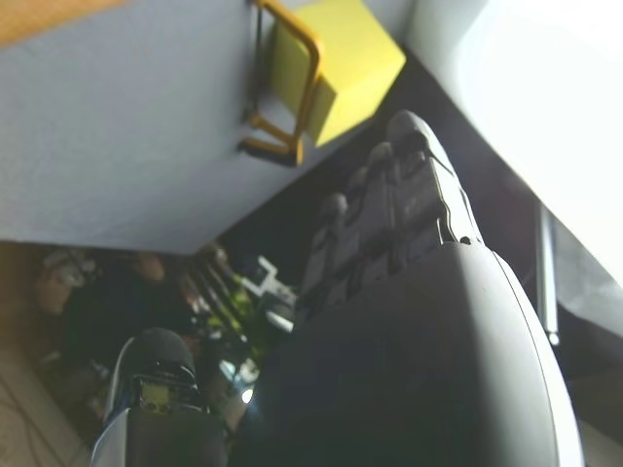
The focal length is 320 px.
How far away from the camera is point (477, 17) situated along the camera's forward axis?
0.438 meters

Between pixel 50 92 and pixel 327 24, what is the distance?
0.264m

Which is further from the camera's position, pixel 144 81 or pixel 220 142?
pixel 220 142

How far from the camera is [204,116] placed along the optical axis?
383mm

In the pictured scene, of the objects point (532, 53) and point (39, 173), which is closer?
point (39, 173)

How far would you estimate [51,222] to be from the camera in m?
0.358

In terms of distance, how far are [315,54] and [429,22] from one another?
0.309 meters

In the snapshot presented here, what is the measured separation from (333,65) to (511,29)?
0.867ft

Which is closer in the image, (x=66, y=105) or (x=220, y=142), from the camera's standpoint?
(x=66, y=105)

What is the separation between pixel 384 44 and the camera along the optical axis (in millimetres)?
360

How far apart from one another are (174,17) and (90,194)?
8.87 inches

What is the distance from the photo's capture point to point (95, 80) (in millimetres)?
249

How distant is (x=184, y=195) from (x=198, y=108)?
193 millimetres

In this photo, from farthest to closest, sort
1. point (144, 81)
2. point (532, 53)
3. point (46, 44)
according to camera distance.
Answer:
point (532, 53)
point (144, 81)
point (46, 44)

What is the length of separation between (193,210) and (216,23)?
1.229 feet

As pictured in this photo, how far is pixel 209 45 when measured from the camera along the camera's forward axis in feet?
0.974

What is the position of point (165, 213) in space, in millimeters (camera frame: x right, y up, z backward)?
(-276, 58, -530)

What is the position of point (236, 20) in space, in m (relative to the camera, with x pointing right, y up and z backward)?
(-0.090, 0.211, -0.294)

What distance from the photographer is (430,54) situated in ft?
1.757

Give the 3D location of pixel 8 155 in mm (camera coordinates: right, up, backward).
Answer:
(-261, 75, -250)

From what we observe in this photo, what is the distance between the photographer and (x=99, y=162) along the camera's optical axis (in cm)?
33.1

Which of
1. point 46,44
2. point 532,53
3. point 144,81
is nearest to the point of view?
point 46,44

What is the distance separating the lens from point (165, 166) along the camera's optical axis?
1.370ft
